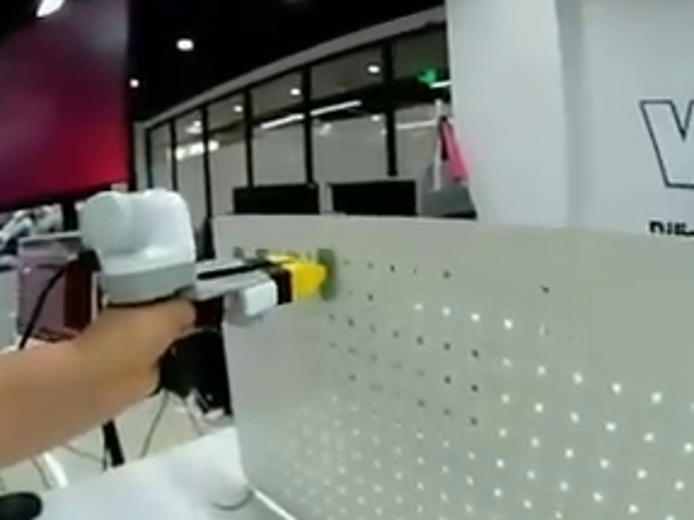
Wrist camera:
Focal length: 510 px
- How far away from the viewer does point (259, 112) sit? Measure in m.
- 5.264 m.
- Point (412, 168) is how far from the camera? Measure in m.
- 4.025 m.
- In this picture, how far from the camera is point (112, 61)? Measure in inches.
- 27.3 in.
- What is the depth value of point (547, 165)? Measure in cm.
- 246.8 cm.
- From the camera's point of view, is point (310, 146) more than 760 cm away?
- No.
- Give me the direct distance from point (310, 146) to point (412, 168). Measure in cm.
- 125.3 cm.
